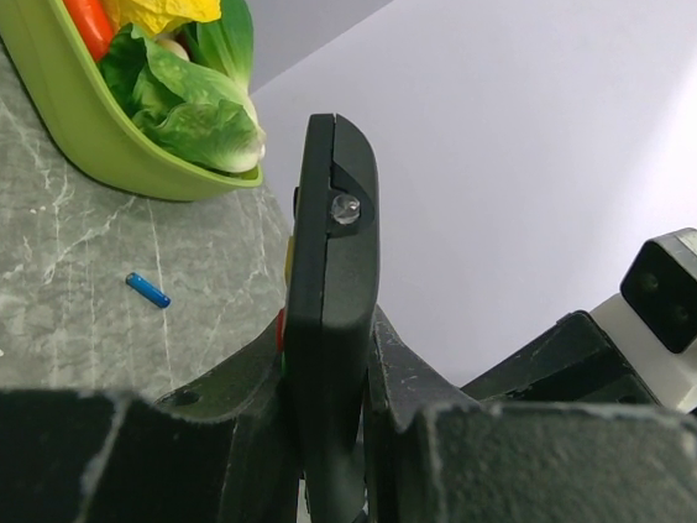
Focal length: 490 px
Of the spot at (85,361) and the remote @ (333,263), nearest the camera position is the remote @ (333,263).
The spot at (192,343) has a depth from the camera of 45.1 cm.
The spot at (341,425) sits 4.1 cm from the camera.
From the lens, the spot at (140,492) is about 3.1 cm away.
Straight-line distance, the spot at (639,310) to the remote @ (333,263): 20.0 cm.
